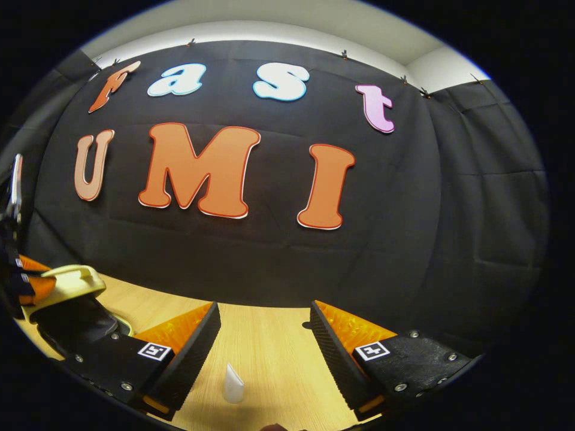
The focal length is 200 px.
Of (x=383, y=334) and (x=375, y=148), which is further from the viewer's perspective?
(x=375, y=148)

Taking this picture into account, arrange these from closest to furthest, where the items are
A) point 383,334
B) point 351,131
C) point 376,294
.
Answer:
point 383,334 → point 351,131 → point 376,294

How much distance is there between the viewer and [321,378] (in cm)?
31.4

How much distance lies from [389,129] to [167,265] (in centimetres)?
97.5

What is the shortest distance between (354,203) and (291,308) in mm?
488

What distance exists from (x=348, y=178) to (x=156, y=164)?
59.8 cm

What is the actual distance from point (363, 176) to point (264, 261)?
45.6 centimetres

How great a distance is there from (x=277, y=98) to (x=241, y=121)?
0.150 metres

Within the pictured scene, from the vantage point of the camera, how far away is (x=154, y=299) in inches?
20.03

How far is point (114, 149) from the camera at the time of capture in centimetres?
43.0

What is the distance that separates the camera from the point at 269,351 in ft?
1.326

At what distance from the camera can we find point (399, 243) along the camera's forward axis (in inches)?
27.89

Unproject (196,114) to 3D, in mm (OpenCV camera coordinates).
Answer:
(-255, -357, 481)

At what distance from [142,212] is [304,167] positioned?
1.709ft

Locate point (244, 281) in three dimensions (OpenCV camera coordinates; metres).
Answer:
(-0.135, 0.240, 0.597)

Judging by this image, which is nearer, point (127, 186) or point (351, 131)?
point (127, 186)

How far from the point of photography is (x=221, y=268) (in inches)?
22.56

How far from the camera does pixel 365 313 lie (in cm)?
74.1

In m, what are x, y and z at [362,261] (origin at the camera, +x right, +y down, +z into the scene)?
(0.283, 0.185, 0.681)

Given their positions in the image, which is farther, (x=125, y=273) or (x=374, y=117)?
(x=374, y=117)

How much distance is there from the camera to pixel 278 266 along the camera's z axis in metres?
0.613

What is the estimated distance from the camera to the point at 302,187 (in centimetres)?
58.6

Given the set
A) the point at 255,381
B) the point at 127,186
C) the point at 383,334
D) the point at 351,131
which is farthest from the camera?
the point at 351,131
